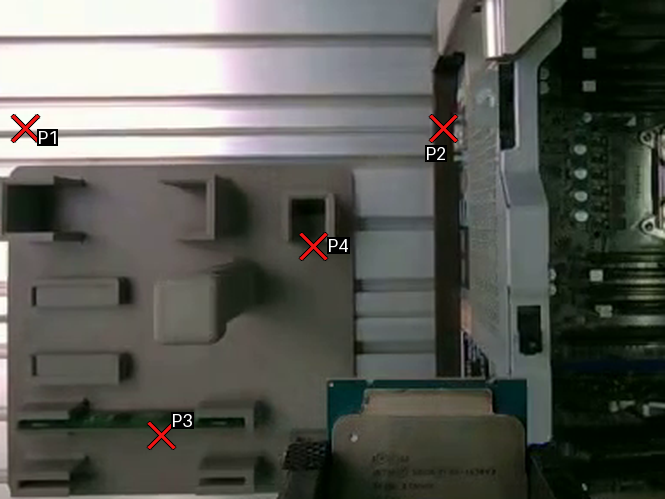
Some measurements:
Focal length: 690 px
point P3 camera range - 44.8 centimetres
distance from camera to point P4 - 44.0 centimetres
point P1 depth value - 45.4 centimetres
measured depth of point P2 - 41.8 centimetres
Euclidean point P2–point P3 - 26.1 centimetres
